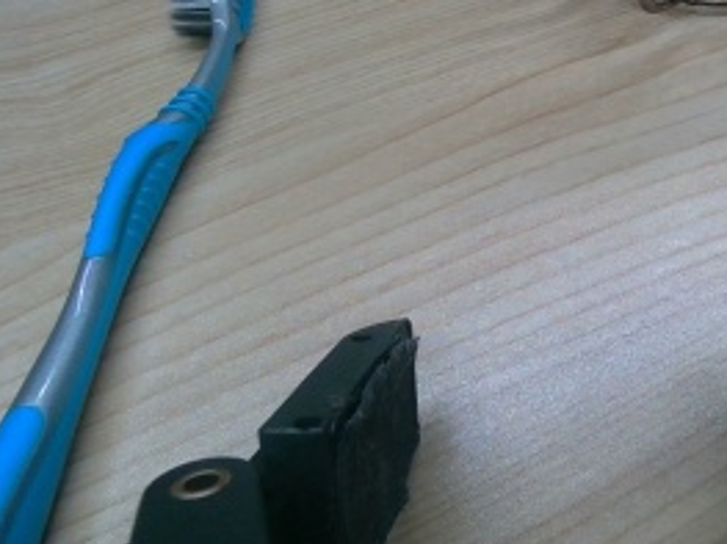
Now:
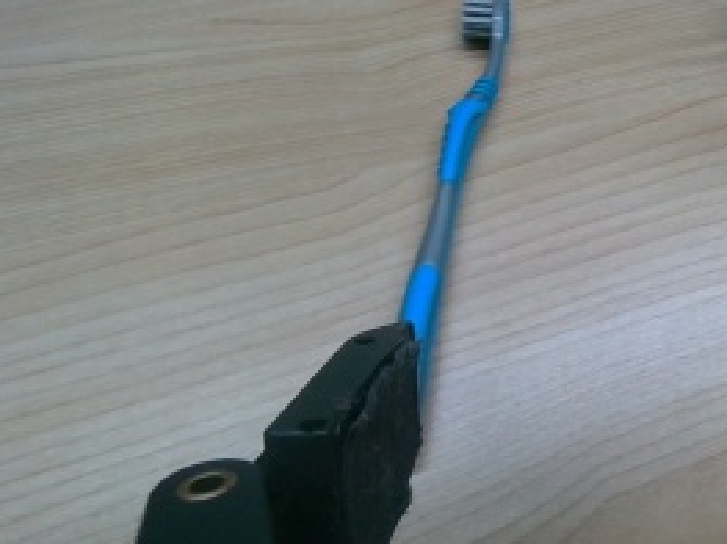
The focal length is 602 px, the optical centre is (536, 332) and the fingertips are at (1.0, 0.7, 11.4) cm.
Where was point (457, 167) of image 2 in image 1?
[114, 232]
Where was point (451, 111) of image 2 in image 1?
[125, 146]
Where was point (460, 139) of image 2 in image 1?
[123, 189]
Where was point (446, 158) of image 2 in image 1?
[97, 222]
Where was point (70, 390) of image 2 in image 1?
out of view
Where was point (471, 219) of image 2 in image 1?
[153, 304]
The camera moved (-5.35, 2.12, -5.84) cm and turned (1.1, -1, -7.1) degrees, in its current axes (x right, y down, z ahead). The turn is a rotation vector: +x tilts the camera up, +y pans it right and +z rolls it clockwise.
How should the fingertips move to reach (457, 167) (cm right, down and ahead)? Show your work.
Same point in image 1: (114, 232)
Lens distortion: small
Without the rotation = (114, 232) rotated by (-1.1, 1, 7.1) degrees = (146, 195)
Parallax in x = 146 − 457 = -311 px
Pixels from centre = 146 − 536 = -390 px
Depth = (focal length × move right − pixels from centre × move ahead) / parallax = (602 × (-5.35) − (-390) × (-5.84)) / (-311) = (-3220.7 − 2277.6) / (-311) = -5498.3 / (-311) = 17.7 cm
Right of the camera = (x − centre x) × depth / focal length = (457 − 536) × 17.7 / 602 = -2.3 cm
Down from the camera = (y − centre y) × depth / focal length = (167 − 332) × 17.7 / 602 = -4.9 cm
From the fingertips = (right, down, depth) − fingertips = (-2.3, -4.9, 17.7) − (1.0, 0.7, 11.4) = (-3.3, -5.6, 6.3) cm
Between the fingers? no
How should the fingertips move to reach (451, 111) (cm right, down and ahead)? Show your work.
Same point in image 1: (125, 146)
Lens distortion: small
Without the rotation = (125, 146) rotated by (-1.1, 1, 7.1) degrees = (168, 113)
Parallax in x = 168 − 451 = -283 px
Pixels from centre = 168 − 536 = -368 px
Depth = (focal length × move right − pixels from centre × move ahead) / parallax = (602 × (-5.35) − (-368) × (-5.84)) / (-283) = (-3220.7 − 2149.12) / (-283) = -5369.82 / (-283) = 19.0 cm
Right of the camera = (x − centre x) × depth / focal length = (451 − 536) × 19.0 / 602 = -2.7 cm
Down from the camera = (y − centre y) × depth / focal length = (111 − 332) × 19.0 / 602 = -7.0 cm
From the fingertips = (right, down, depth) − fingertips = (-2.7, -7.0, 19.0) − (1.0, 0.7, 11.4) = (-3.7, -7.7, 7.6) cm
Between the fingers? no
